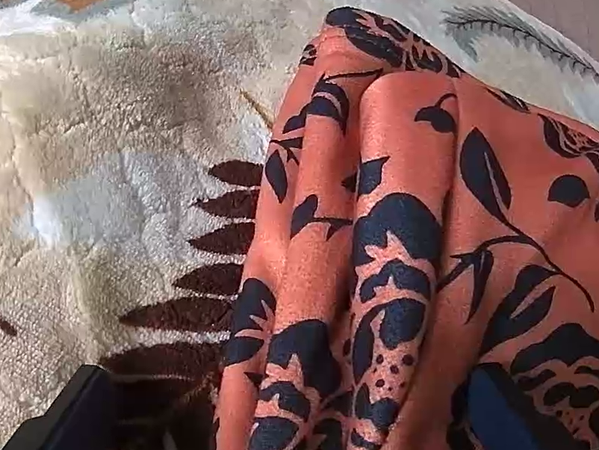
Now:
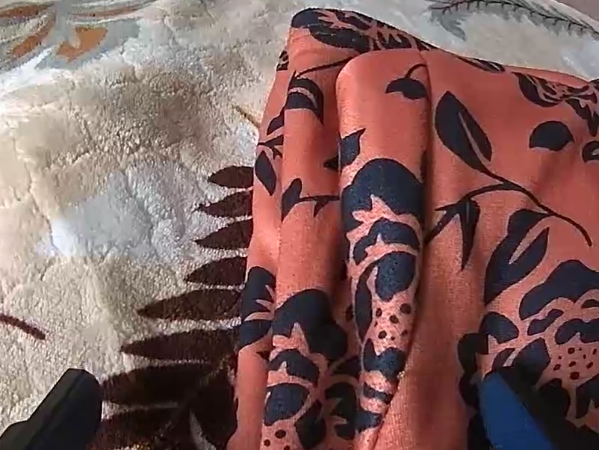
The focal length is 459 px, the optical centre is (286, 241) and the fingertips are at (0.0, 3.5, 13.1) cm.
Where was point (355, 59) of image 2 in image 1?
[388, 75]
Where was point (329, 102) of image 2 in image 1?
[354, 115]
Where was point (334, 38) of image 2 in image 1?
[370, 45]
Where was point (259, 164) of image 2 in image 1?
[270, 165]
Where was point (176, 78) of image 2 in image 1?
[186, 50]
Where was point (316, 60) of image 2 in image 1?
[347, 65]
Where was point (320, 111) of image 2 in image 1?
[344, 123]
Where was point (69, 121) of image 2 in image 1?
[66, 83]
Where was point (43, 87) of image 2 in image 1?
[41, 37]
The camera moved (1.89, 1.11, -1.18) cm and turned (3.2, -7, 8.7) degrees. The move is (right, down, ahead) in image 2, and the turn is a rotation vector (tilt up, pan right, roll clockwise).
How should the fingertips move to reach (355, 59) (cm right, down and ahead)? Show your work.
In image 1: (388, 75)
Lens distortion: large, but it has little effect on this depth
Without the rotation = (388, 75) rotated by (-3.2, 7, -8.7) degrees = (421, 81)
Shift in x = 421 - 355 = 66 px
Pixels from centre = 421 - 286 = 135 px
Depth = (focal length * move right - pixels from centre * move ahead) / shift = (459 * 1.89 - 135 * (-1.18)) / 66 = (867.51 - (-159.3)) / 66 = 1026.81 / 66 = 15.6 cm
Right of the camera ~ 2.5 cm
Down from the camera ~ -6.6 cm
Offset = (right, down, depth) - fingertips = (2.5, -6.6, 15.6) - (0.0, 3.5, 13.1) = (2.5, -10.1, 2.5) cm
Would the fingertips close on that exact spot? no
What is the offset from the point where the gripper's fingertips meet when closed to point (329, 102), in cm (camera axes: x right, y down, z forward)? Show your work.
In image 1: (354, 115)
Lens distortion: small
Without the rotation = (354, 115) rotated by (-3.2, 7, -8.7) degrees = (393, 126)
Shift in x = 393 - 329 = 64 px
Pixels from centre = 393 - 286 = 107 px
Depth = (focal length * move right - pixels from centre * move ahead) / shift = (459 * 1.89 - 107 * (-1.18)) / 64 = (867.51 - (-126.26)) / 64 = 993.77 / 64 = 15.5 cm
Right of the camera ~ 1.5 cm
Down from the camera ~ -4.9 cm
Offset = (right, down, depth) - fingertips = (1.5, -4.9, 15.5) - (0.0, 3.5, 13.1) = (1.5, -8.4, 2.4) cm
Would the fingertips close on that exact spot? no
